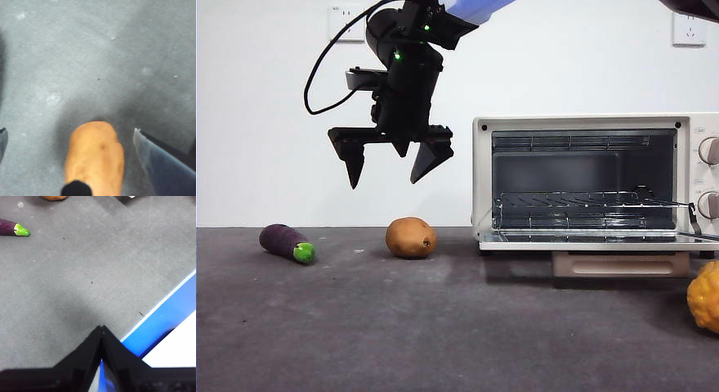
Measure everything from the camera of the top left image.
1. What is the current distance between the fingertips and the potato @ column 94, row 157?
66 millimeters
